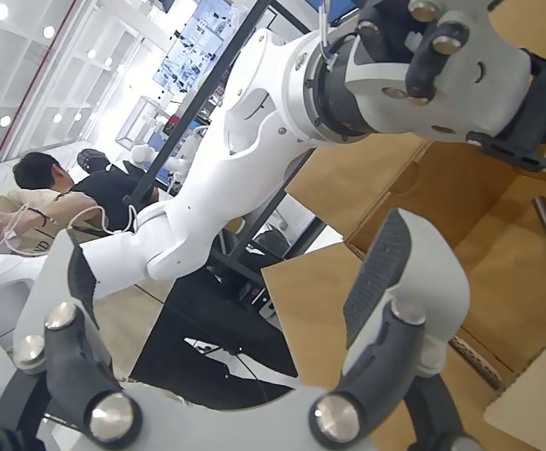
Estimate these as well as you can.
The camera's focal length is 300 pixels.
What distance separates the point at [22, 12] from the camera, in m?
3.473 m
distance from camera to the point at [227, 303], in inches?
39.9 in
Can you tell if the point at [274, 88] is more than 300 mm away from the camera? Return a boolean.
False
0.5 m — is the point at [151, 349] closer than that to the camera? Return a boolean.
False
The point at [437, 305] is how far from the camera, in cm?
8.2 cm
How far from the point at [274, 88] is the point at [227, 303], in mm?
895 mm
